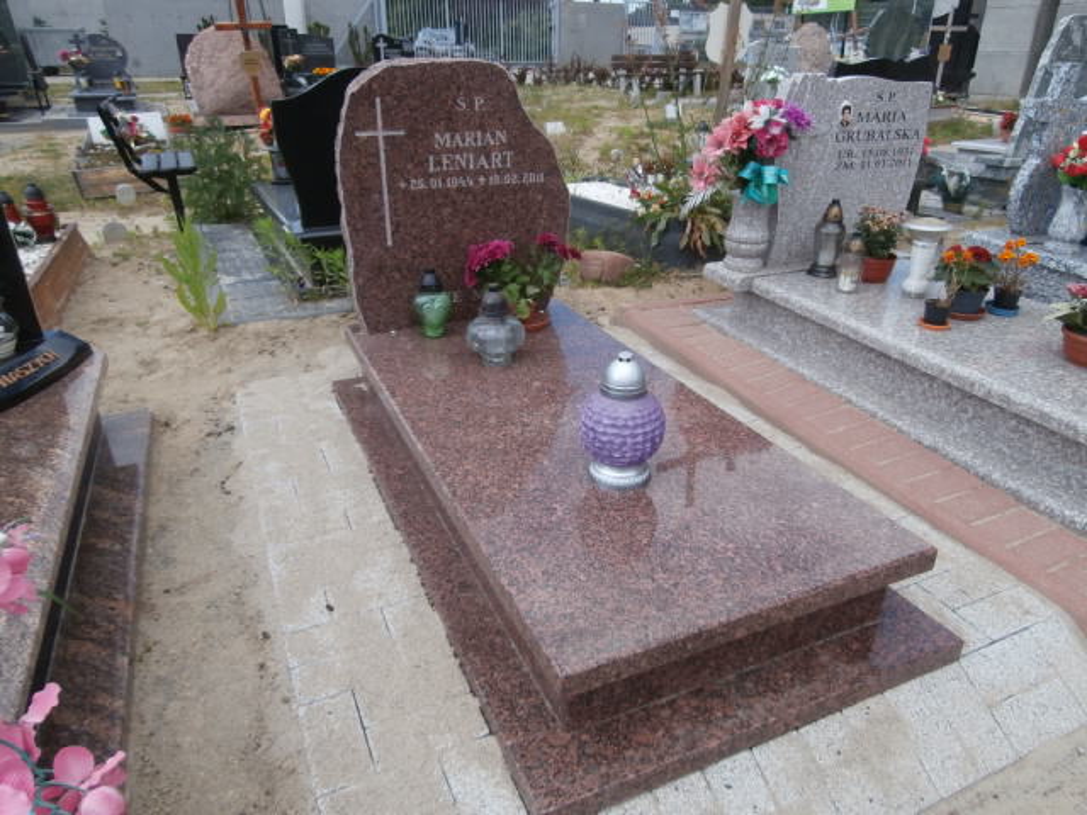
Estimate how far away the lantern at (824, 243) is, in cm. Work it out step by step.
Endpoints: (835, 198), (822, 277)
True size ~ 31.9 cm
Size in the image = sqrt((835 - 822)**2 + (277 - 198)**2) = 80 px
Focal length ~ 750 px
Depth = focal length * true size / size in the image = 750 * 31.9 / 80 = 299.1 cm
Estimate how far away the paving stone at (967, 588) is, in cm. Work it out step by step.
Endpoints: (908, 584), (1011, 587)
True size ~ 22.9 cm
Size in the image = sqrt((1011 - 908)**2 + (587 - 584)**2) = 103 px
Depth = focal length * true size / size in the image = 750 * 22.9 / 103 = 166.7 cm
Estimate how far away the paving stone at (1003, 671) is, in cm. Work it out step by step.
Endpoints: (974, 685), (1046, 654)
True size ~ 15.5 cm
Size in the image = sqrt((1046 - 974)**2 + (685 - 654)**2) = 78 px
Depth = focal length * true size / size in the image = 750 * 15.5 / 78 = 149.0 cm
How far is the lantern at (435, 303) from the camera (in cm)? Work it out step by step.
Endpoints: (440, 276), (423, 335)
True size ~ 19.3 cm
Size in the image = sqrt((440 - 423)**2 + (335 - 276)**2) = 61 px
Depth = focal length * true size / size in the image = 750 * 19.3 / 61 = 237.3 cm
